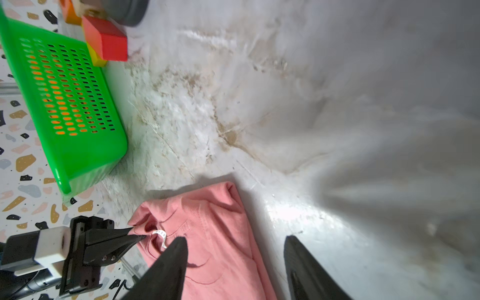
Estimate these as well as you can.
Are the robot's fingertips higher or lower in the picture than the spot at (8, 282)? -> Higher
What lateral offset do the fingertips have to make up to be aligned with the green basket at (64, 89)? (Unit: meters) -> 0.247 meters left
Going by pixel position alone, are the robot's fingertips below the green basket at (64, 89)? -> Yes
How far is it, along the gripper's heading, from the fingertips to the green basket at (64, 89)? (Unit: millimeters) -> Approx. 184 millimeters
